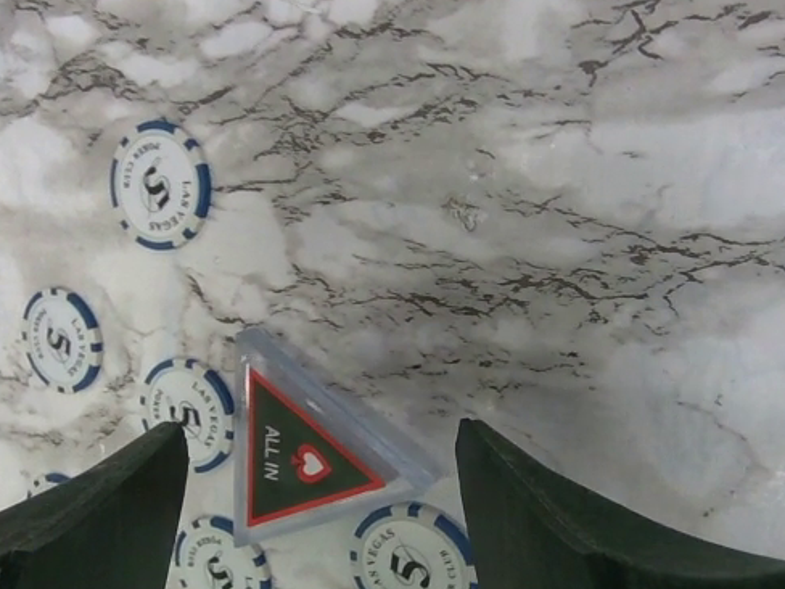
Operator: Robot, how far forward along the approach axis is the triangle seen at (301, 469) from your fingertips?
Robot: Estimated 1.5 cm.
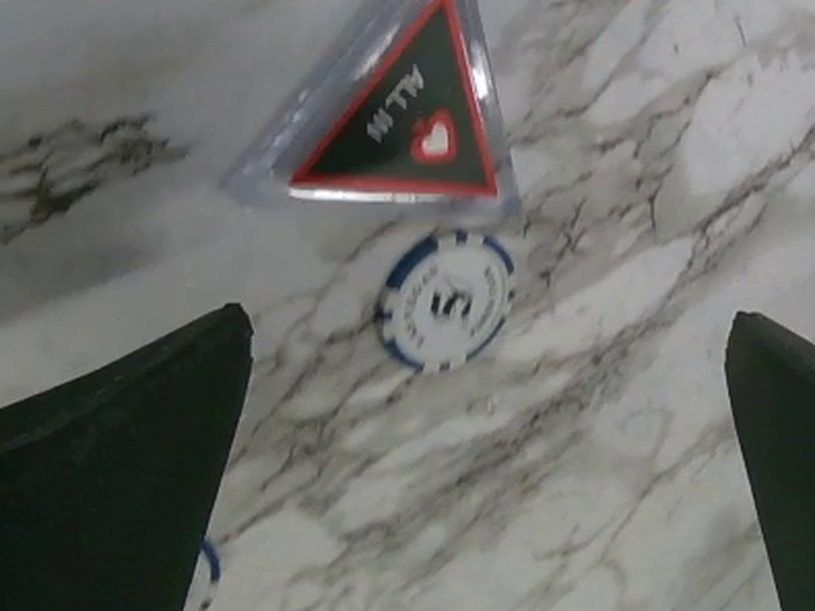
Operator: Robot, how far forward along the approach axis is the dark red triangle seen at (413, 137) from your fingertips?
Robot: Estimated 4.9 cm.
